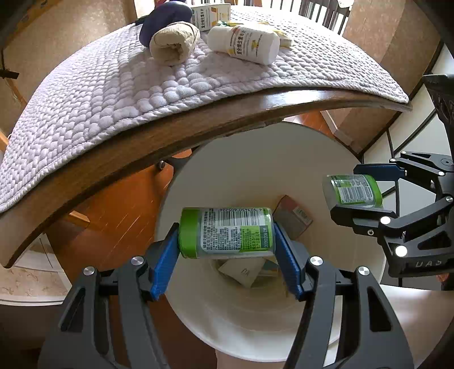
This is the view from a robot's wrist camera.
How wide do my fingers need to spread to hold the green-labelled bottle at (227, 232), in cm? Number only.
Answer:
3.1
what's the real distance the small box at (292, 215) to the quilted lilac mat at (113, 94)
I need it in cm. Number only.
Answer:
29.6
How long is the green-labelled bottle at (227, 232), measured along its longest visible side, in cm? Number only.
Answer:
5.4
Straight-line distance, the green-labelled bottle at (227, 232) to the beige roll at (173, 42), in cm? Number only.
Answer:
13.2
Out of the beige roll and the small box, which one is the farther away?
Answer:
small box
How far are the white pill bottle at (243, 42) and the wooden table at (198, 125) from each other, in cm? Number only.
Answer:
7.3
